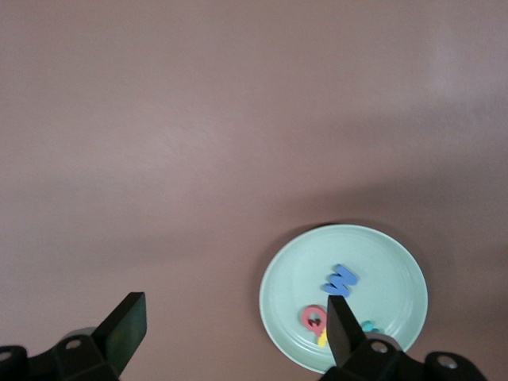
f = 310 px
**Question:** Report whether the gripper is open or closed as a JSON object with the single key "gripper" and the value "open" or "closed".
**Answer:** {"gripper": "open"}

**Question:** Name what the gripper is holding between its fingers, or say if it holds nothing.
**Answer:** Nothing

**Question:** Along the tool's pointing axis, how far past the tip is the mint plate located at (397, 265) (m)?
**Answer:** 0.209 m.

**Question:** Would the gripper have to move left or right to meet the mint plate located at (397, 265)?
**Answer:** Right.

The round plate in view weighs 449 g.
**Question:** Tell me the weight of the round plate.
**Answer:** 449 g

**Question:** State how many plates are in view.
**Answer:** One plate

